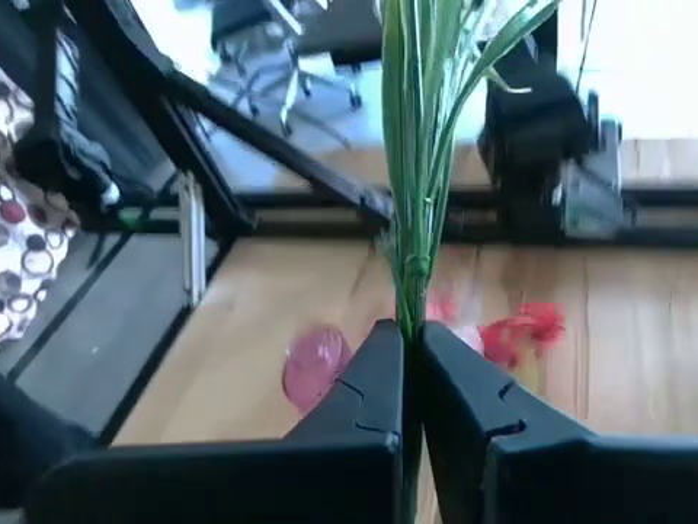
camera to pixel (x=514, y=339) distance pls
40.1 cm
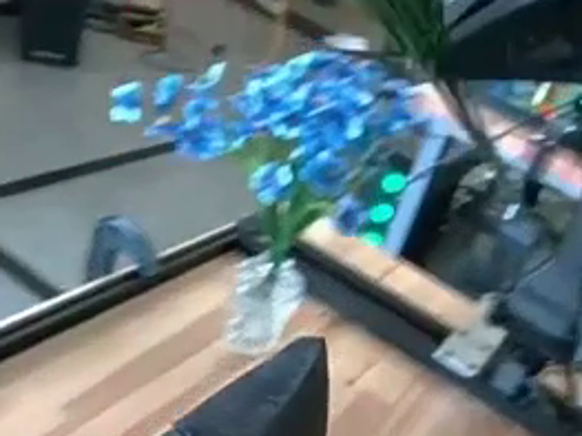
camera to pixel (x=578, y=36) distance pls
27.8 cm
